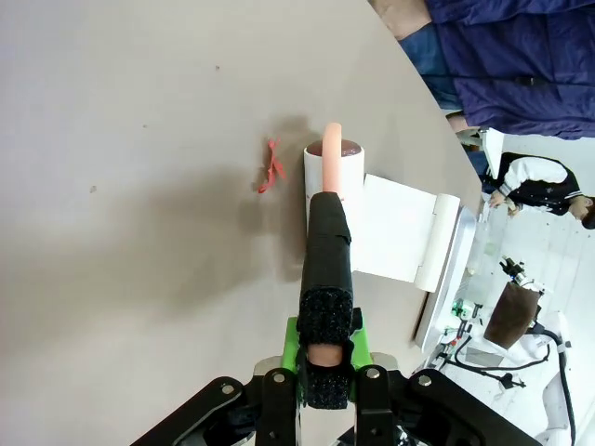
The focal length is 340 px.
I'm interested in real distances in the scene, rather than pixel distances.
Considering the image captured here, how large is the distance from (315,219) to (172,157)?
8.5 cm

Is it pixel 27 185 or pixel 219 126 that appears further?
pixel 219 126

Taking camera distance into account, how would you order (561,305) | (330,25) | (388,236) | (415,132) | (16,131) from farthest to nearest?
(561,305) → (415,132) → (388,236) → (330,25) → (16,131)

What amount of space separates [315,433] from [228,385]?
0.426 meters

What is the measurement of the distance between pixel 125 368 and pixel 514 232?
157.12 inches

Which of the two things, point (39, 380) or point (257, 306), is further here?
point (257, 306)

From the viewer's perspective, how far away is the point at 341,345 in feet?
0.392

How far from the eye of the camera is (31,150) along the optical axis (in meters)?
0.112

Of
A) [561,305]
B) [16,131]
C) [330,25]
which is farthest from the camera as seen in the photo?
[561,305]

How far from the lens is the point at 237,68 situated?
190 mm

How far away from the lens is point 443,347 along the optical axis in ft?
7.168

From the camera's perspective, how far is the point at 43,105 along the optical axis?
11.1 cm

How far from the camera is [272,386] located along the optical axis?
96 millimetres

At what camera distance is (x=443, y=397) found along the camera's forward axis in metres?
0.086

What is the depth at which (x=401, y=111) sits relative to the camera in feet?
1.257

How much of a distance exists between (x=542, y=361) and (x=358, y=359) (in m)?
2.184

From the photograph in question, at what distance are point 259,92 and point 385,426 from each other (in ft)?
0.655

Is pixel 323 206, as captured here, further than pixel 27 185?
Yes

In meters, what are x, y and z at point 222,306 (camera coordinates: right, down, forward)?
(-0.053, 0.055, 0.231)

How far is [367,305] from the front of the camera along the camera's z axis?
443 millimetres

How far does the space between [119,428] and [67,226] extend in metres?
0.143

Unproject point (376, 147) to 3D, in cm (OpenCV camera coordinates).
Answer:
(8.5, -8.7, 35.2)

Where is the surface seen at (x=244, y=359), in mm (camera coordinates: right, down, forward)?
(-44, 109, 265)
